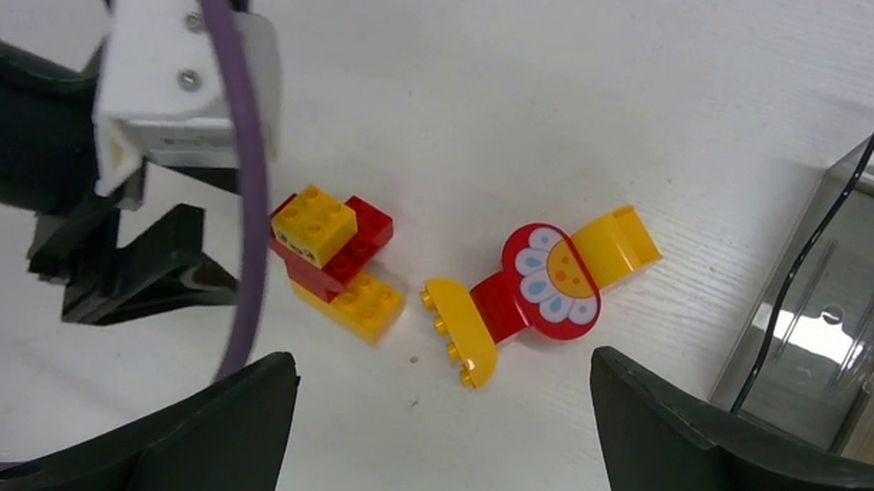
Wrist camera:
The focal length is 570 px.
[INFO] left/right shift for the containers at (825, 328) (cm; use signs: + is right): 20.6
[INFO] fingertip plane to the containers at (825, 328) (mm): 100
